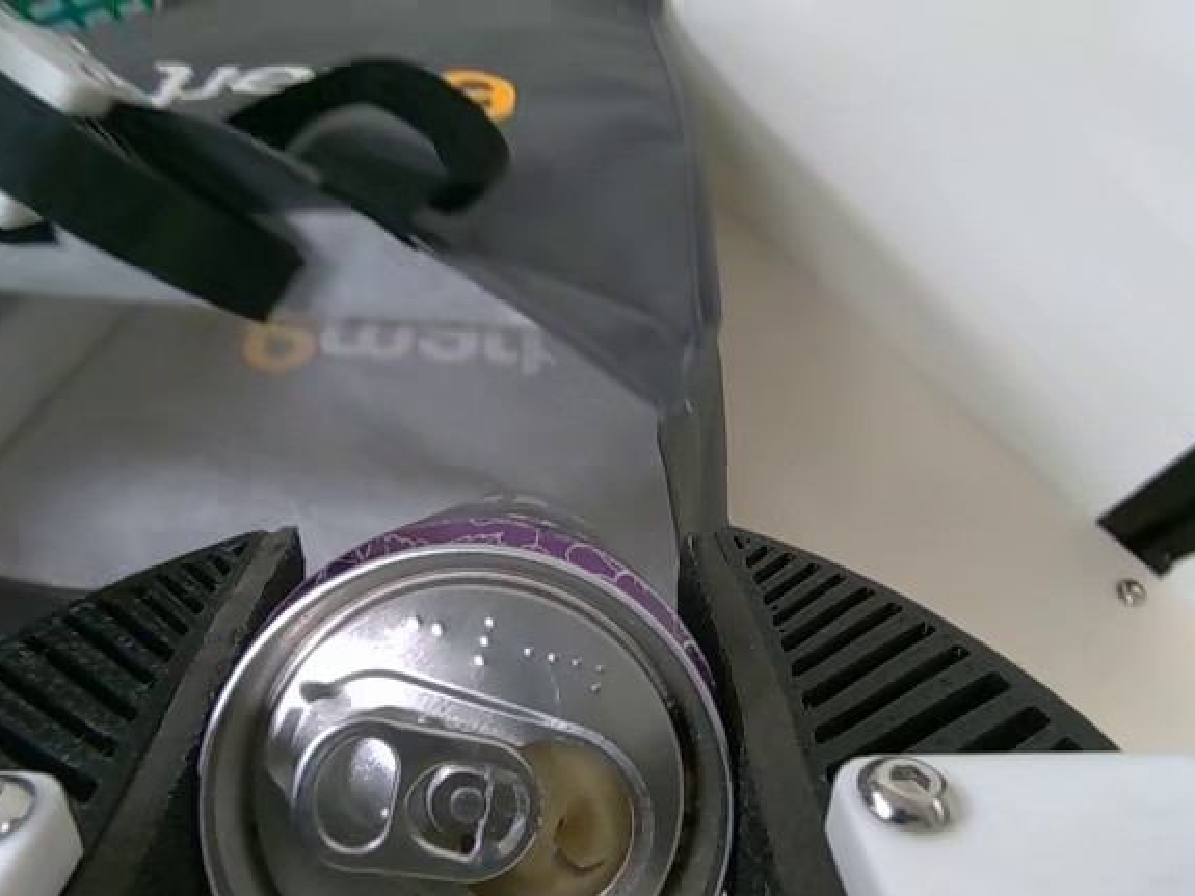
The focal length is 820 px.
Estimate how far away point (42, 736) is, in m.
0.075
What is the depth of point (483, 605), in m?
0.088
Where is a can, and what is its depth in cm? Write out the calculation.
Position in the image: (464, 770)
Endpoints: (202, 747), (724, 747)
Size in the image = 724 - 202 = 522 px
Physical size: about 5.3 cm
Depth = focal length * physical size / size in the image = 820 * 5.3 / 522 = 8.3 cm
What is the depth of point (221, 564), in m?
0.107
